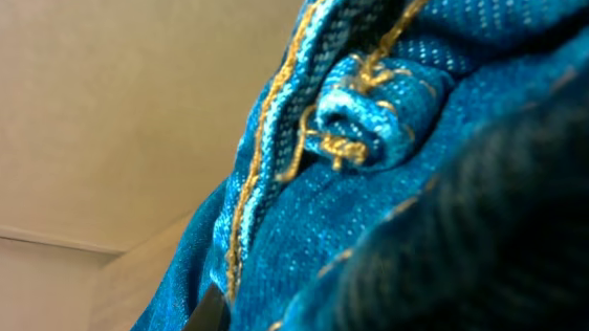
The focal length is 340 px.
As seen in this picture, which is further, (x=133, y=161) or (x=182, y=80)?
(x=133, y=161)

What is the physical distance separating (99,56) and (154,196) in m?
0.29

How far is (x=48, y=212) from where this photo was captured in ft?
1.88

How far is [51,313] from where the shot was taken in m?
0.70

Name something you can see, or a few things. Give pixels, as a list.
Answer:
- denim [449, 97]

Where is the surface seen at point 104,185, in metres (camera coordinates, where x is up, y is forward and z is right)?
(-0.033, 0.538, -0.311)

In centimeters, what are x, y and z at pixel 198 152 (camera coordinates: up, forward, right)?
(2.0, 51.0, -14.6)

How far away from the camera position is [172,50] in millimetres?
367

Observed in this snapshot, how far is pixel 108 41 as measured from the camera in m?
0.34

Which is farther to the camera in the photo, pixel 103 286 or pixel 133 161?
pixel 103 286

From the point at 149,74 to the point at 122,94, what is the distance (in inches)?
1.90

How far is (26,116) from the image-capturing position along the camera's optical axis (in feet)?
1.32

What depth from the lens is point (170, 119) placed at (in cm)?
44.7

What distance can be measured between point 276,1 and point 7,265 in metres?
0.75

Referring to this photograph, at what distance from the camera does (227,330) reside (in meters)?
0.06

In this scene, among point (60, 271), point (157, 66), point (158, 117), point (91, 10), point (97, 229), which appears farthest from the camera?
point (60, 271)

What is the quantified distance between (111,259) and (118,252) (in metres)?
0.06

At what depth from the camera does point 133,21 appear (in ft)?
1.10
